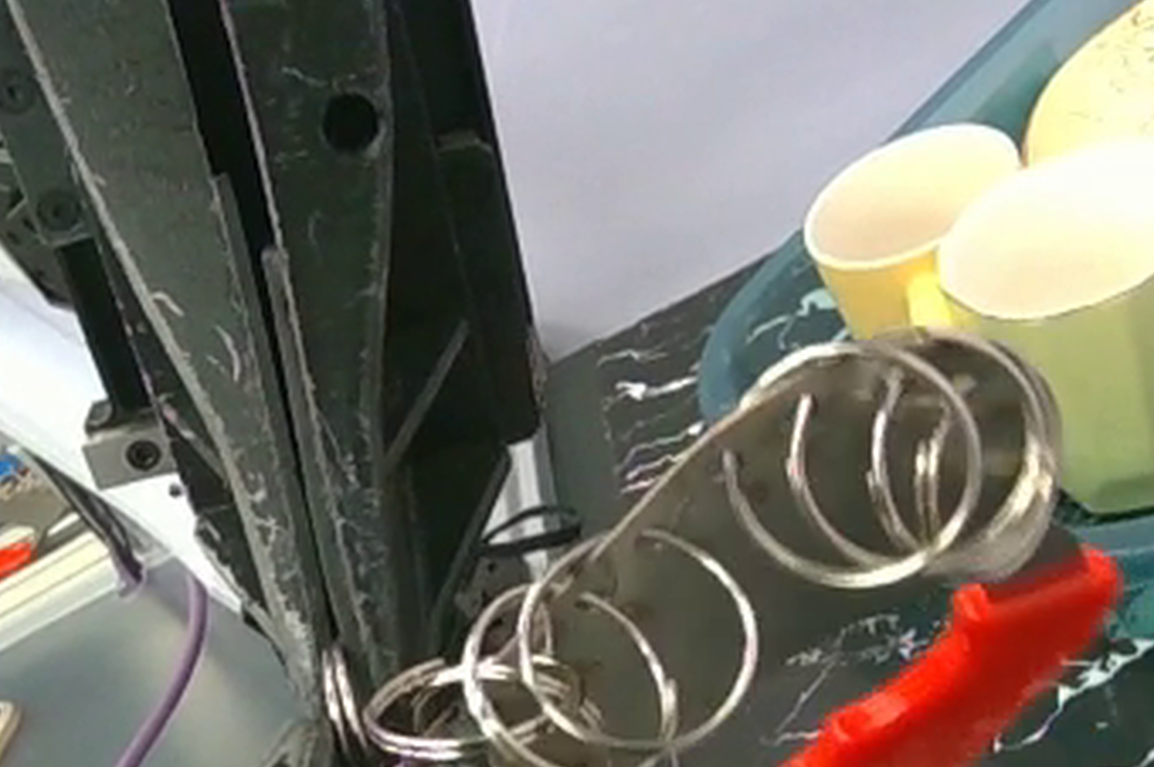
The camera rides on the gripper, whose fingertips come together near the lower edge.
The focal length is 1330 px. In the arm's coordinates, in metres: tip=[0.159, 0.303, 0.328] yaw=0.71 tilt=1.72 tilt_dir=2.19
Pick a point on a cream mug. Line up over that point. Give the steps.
Cream mug: at (1087, 266)
Spot straight below the gripper: (381, 744)
Offset right in the picture ≈ 0.143 m
Offset up in the picture ≈ 0.278 m
Picture right, in the arm's axes = (cos(yaw), sin(yaw)) = (cos(0.71), sin(0.71)) = (0.758, 0.652)
Picture up, in the arm's axes = (-sin(yaw), cos(yaw)) = (-0.652, 0.758)
Move = offset right · picture right + offset up · picture up = 0.143 · (0.758, 0.652) + 0.278 · (-0.652, 0.758) = (-0.073, 0.304) m
New position = tip + move = (0.159, 0.303) + (-0.073, 0.304) = (0.086, 0.607) m
Distance to move = √((-0.073)² + 0.304²) = 0.313 m
Lined up already (within 0.02 m)? 0.313 ≥ 0.02, so no
